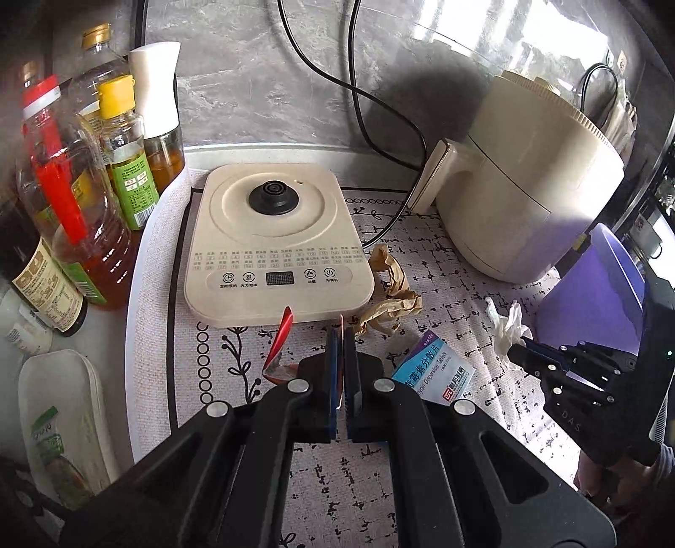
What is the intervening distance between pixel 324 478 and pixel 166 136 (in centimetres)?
35.1

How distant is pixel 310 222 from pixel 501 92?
0.946 ft

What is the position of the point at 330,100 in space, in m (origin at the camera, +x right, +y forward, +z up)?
(-0.008, 0.285, 0.221)

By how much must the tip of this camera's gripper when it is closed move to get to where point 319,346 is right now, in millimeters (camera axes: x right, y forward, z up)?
(-15, 89, -31)

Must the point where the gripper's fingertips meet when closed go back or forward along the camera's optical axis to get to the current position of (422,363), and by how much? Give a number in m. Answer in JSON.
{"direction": "forward", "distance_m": 0.071}

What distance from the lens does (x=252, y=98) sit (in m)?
0.257

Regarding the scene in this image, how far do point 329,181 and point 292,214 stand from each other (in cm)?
8.7

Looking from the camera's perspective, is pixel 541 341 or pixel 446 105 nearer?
pixel 541 341

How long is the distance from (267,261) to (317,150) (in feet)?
0.630

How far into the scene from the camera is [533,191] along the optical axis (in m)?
0.210

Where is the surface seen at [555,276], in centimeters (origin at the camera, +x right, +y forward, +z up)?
(43.5, 38.1, -1.2)

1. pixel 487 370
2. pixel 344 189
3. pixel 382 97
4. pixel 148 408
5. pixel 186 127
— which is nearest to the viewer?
pixel 148 408

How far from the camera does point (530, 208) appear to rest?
22.3 centimetres

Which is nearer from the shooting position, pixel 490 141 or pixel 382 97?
pixel 490 141

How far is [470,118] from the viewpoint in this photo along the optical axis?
33.5cm

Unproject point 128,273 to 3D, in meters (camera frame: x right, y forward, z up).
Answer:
(-0.195, 0.185, -0.003)

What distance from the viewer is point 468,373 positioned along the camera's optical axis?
8.02 inches

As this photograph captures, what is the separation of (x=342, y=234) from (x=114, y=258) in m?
0.227

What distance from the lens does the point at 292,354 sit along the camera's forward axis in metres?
0.209

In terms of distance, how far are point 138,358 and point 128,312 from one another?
36 mm

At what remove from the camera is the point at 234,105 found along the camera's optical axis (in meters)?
0.257

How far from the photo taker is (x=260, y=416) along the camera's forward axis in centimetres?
6.3

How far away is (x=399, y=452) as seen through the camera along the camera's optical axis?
0.050 meters

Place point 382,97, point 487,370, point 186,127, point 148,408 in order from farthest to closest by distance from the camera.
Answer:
point 382,97, point 186,127, point 487,370, point 148,408

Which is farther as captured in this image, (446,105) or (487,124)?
(446,105)

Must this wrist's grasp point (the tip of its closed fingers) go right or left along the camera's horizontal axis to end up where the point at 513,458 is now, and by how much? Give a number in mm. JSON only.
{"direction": "right", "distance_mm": 47}

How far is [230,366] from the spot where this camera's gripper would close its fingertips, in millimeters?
114
